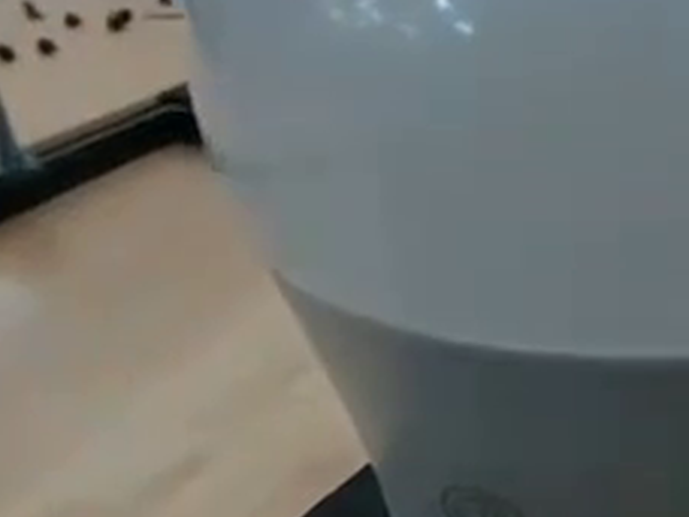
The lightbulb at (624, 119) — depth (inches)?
2.2 inches.
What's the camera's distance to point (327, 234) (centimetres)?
6.7 centimetres.
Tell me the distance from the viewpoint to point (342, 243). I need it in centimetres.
6.6 centimetres.
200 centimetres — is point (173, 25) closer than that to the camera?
Yep.
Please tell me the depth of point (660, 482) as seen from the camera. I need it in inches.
2.5 inches.
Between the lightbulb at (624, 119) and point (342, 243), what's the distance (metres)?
0.020 metres.
